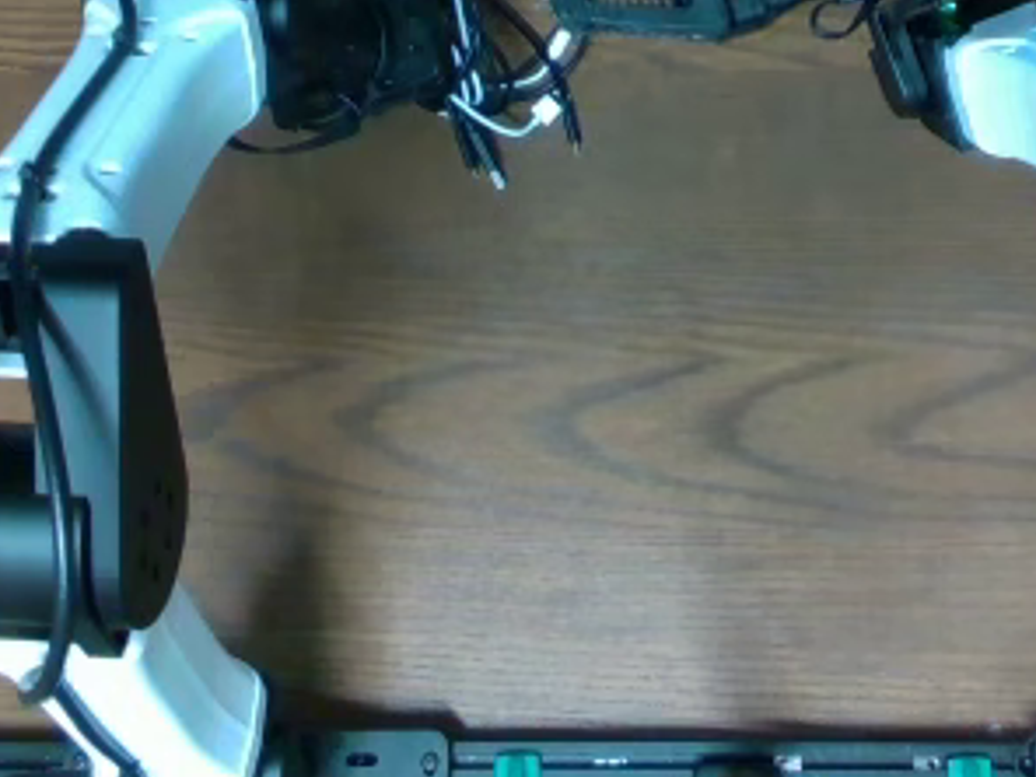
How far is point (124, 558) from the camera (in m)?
0.475
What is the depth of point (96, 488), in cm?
46.9
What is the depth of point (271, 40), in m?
0.667
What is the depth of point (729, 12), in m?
0.710
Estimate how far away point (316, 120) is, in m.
0.835
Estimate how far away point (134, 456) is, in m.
0.481
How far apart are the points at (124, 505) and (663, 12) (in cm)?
34.2
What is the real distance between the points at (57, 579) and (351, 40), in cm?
36.1
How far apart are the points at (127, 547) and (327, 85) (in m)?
0.346
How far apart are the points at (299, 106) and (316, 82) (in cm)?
6.1
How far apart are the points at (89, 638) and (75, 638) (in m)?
0.005
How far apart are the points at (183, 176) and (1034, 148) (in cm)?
34.4
